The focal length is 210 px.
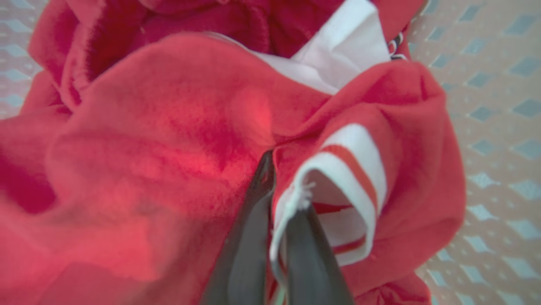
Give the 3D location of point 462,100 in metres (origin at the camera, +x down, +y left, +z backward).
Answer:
(-0.020, -0.082, -0.085)

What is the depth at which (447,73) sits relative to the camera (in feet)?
0.29

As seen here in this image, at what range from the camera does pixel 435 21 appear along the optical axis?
0.09m

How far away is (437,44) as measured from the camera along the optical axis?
9.1 cm

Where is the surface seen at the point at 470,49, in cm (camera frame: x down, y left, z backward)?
(-3.9, -8.0, -7.8)

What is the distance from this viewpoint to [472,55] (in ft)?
0.26

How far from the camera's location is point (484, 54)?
0.242 ft

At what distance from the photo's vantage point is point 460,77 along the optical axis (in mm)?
84

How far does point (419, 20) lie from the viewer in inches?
3.81

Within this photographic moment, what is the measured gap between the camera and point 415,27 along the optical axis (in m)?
0.10

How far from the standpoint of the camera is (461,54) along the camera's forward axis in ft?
0.27
